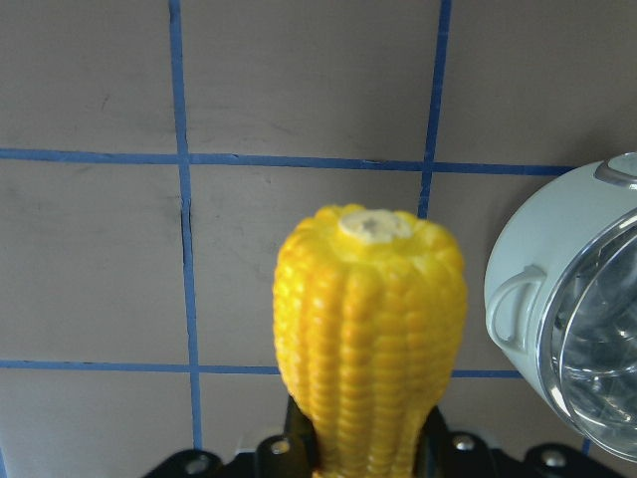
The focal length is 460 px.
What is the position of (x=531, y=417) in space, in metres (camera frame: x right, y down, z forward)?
(0.254, 0.218, 0.558)

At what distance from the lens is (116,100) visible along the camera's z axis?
0.427m

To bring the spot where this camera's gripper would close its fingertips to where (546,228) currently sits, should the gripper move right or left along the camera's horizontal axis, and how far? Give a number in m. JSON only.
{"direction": "right", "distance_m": 0.178}

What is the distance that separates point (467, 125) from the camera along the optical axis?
1.456 ft

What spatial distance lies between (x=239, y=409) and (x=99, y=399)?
0.162 meters

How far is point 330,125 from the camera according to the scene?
44.0 cm

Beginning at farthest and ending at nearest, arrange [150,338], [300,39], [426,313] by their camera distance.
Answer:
1. [150,338]
2. [300,39]
3. [426,313]

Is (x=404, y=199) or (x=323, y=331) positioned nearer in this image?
(x=323, y=331)

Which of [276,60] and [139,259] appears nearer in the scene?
[276,60]

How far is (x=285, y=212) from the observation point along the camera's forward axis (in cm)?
46.6

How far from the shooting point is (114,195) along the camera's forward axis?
456 mm

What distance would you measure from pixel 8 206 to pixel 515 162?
0.506 m

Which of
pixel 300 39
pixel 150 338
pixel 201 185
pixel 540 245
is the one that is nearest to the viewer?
pixel 540 245

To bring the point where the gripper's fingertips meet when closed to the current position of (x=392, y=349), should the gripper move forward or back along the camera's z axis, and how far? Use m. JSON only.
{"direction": "back", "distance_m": 0.055}

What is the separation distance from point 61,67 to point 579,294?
0.486m

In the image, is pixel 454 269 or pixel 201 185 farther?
pixel 201 185

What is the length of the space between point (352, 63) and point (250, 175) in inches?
5.65

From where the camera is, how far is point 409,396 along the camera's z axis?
115mm

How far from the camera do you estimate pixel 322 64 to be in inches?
16.62

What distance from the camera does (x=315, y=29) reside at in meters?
0.413

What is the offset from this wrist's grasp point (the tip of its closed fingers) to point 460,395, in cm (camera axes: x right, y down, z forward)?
(15.1, 12.8, 38.4)

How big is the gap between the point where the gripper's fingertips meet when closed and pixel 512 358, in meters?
0.310

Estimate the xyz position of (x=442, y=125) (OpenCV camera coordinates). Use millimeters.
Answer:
(115, -108, 443)

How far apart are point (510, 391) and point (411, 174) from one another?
29.3 centimetres

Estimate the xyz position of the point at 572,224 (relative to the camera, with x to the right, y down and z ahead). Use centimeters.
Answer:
(20.0, -1.1, 36.7)

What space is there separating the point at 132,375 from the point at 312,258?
491mm

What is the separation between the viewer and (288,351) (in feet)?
0.387
